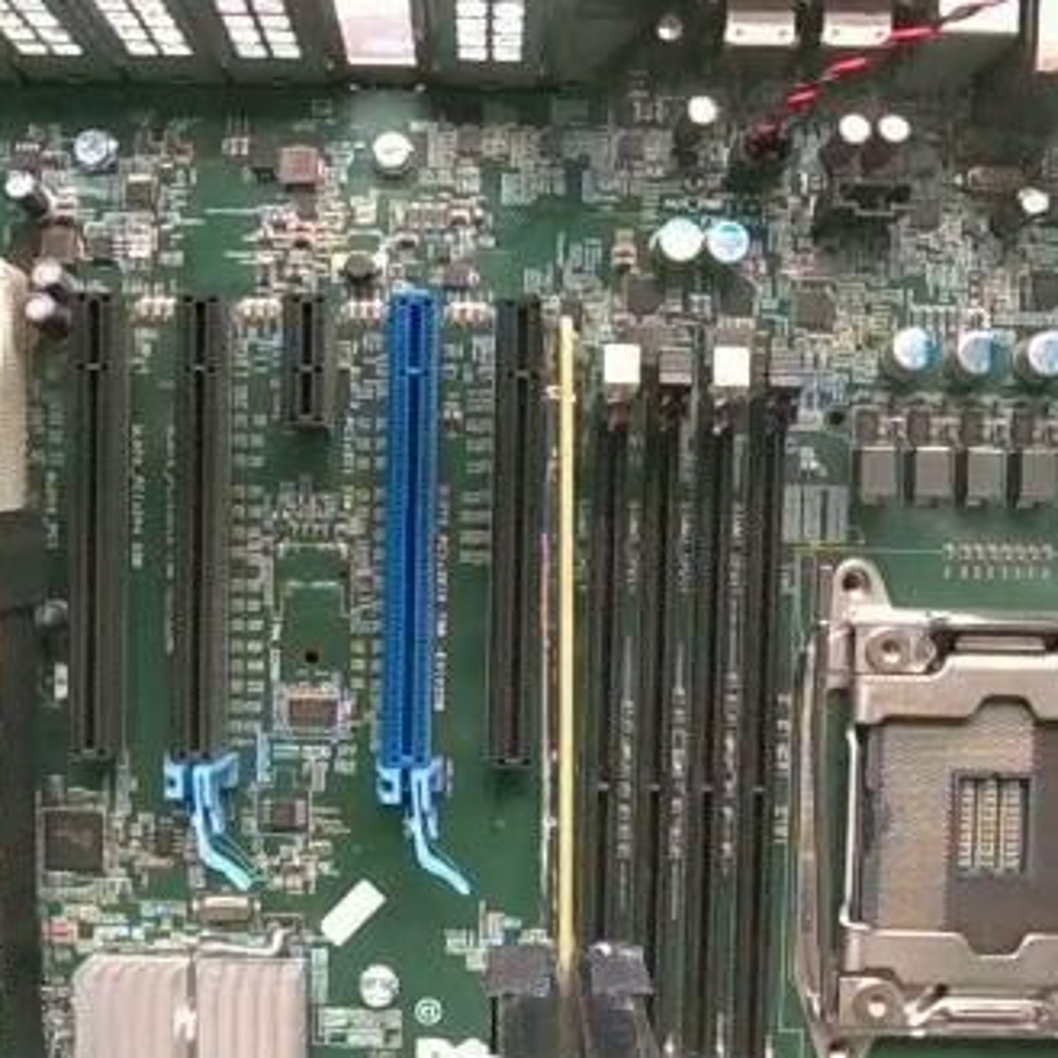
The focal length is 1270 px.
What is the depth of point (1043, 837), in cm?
24.9
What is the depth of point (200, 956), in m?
0.25
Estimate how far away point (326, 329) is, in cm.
24.1
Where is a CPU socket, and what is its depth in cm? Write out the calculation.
Position in the image: (988, 811)
Edges: (990, 1035), (995, 611)
Size in pixels = √((995 - 990)² + (1035 - 611)²) = 424 px
Actual size ≈ 8.4 cm
Distance from the camera = focal length · actual size / size in pixels = 1270 · 8.4 / 424 = 25.2 cm
